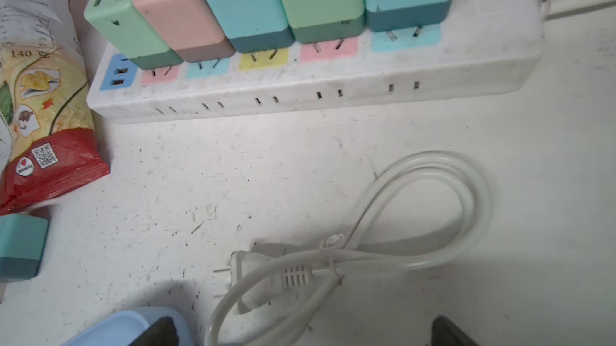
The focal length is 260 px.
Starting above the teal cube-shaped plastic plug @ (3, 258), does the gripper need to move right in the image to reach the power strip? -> Yes
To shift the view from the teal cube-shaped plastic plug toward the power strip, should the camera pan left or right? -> Right
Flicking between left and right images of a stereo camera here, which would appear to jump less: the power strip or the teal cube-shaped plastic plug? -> The teal cube-shaped plastic plug
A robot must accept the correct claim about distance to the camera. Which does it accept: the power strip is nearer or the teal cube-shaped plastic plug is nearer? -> The power strip is nearer
